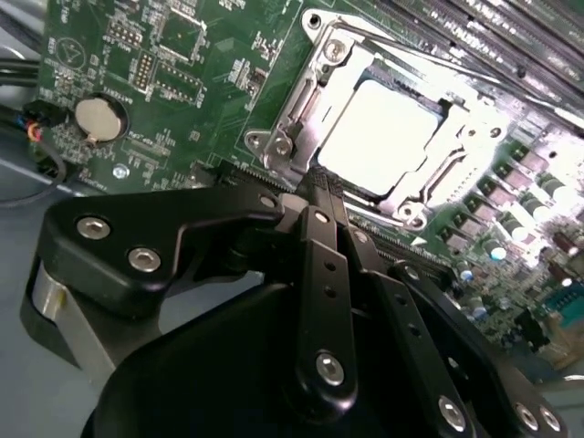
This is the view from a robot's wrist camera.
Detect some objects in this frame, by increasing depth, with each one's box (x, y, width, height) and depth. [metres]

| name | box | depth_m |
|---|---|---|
| black RAM slot | [449, 0, 135, 91] | 0.138 |
| green circuit board | [37, 0, 547, 342] | 0.155 |
| black cable | [0, 141, 67, 68] | 0.163 |
| black cable | [0, 58, 39, 15] | 0.164 |
| black cable | [0, 72, 38, 16] | 0.167 |
| cylindrical capacitor | [541, 178, 35, 25] | 0.168 |
| cylindrical capacitor | [522, 198, 30, 25] | 0.174 |
| cylindrical capacitor | [502, 218, 27, 24] | 0.181 |
| cylindrical capacitor | [552, 232, 27, 24] | 0.184 |
| cylindrical capacitor | [484, 240, 23, 21] | 0.188 |
| cylindrical capacitor | [548, 262, 25, 25] | 0.194 |
| cylindrical capacitor | [456, 261, 18, 21] | 0.197 |
| cylindrical capacitor | [468, 297, 19, 22] | 0.210 |

